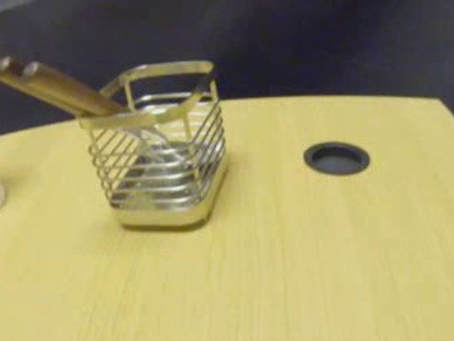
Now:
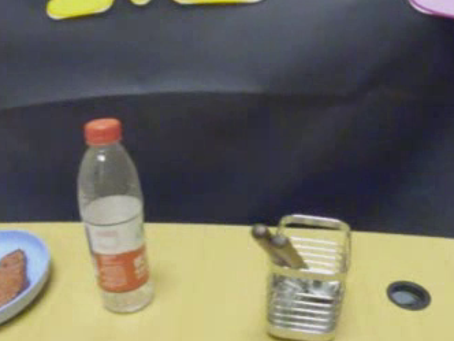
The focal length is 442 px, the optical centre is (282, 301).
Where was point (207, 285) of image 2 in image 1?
[65, 180]
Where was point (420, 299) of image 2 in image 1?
[354, 162]
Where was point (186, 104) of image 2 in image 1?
[71, 1]
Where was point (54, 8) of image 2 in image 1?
out of view
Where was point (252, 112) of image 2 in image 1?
out of view
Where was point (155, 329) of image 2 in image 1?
out of view
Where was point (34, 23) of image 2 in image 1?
out of view
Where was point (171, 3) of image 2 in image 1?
out of view
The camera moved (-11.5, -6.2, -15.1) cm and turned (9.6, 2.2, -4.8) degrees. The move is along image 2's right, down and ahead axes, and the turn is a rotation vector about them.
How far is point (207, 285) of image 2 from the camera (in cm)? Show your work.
Match in image 1: (65, 180)
Lens distortion: too large to triangulate
Depth ~ 53.0 cm
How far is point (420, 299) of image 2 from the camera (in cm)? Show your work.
Match in image 1: (354, 162)
Lens distortion: too large to triangulate
Depth ~ 52.9 cm
